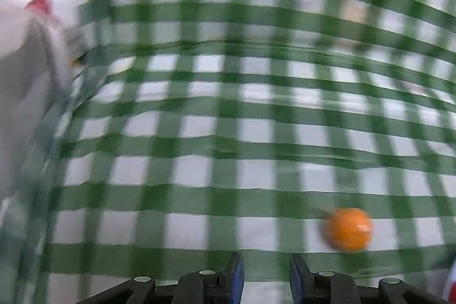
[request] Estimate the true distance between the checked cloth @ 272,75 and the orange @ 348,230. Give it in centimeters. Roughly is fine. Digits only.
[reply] 22
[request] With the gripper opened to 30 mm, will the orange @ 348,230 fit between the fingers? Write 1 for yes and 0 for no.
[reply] 0
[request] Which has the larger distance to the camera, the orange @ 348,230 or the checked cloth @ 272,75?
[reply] checked cloth
